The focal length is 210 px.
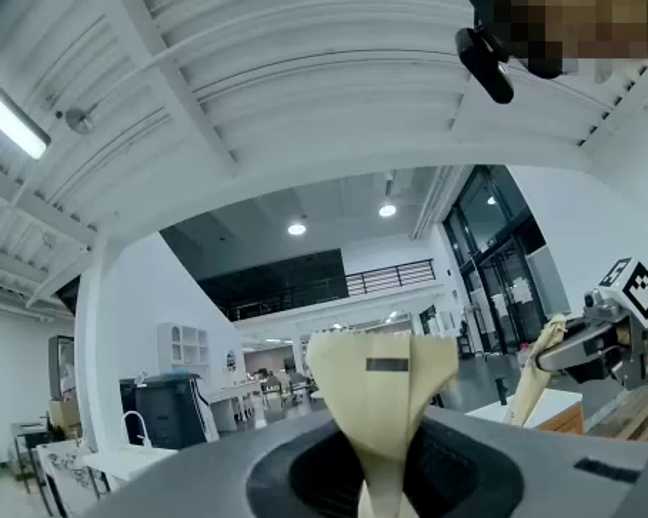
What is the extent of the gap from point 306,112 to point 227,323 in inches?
196.27

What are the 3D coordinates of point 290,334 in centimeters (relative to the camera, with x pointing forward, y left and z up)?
(769.1, 129.7, -273.2)

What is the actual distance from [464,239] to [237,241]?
7918mm

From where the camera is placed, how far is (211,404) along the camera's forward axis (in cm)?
327.9

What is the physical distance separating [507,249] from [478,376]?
2801 mm

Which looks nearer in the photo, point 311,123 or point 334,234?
point 311,123

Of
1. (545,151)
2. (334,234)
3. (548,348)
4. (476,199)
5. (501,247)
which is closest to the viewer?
(548,348)

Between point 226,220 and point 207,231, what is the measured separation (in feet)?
2.947

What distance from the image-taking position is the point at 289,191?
23.371 ft

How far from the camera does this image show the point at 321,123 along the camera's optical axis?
5.146ft

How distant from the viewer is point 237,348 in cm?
518.1

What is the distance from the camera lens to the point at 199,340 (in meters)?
3.673

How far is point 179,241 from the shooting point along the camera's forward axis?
24.924 feet

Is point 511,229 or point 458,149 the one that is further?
point 511,229

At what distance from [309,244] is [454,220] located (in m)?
5.051

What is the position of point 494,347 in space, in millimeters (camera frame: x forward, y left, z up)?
(4265, -4496, -2265)

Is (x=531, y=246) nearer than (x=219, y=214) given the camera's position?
Yes

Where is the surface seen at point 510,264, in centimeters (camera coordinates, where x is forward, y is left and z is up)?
(361.6, -397.9, 2.7)

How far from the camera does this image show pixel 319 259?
8.439 metres

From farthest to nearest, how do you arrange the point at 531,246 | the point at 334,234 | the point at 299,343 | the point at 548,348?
the point at 334,234 → the point at 299,343 → the point at 531,246 → the point at 548,348

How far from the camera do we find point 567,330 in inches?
6.12

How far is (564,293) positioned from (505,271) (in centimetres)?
156.1

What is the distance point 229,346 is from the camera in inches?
188.19
